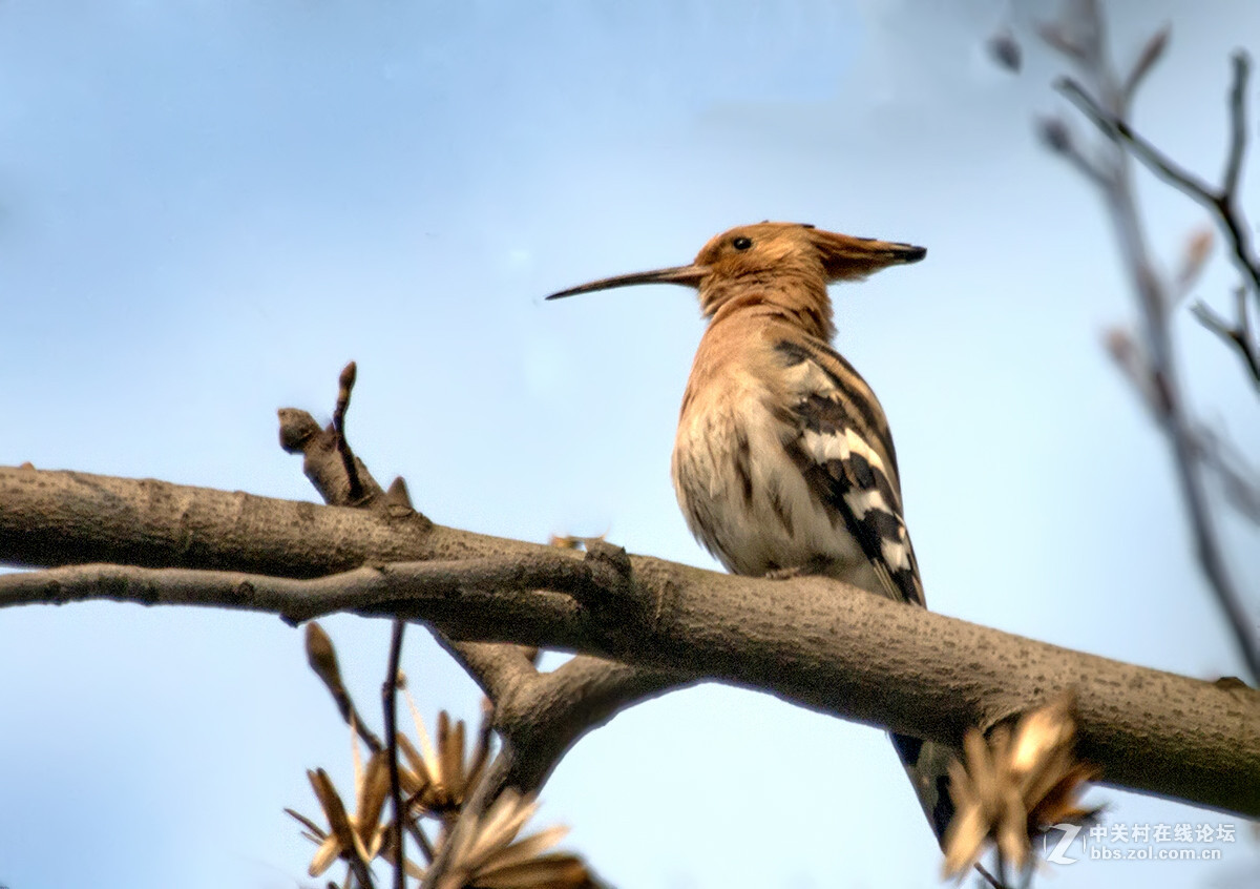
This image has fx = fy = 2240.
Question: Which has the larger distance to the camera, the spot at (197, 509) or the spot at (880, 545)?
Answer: the spot at (880, 545)

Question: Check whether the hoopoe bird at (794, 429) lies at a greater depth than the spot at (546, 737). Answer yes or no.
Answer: yes

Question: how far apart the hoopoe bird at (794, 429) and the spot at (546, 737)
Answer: roughly 152mm

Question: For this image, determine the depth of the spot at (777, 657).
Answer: roughly 574mm

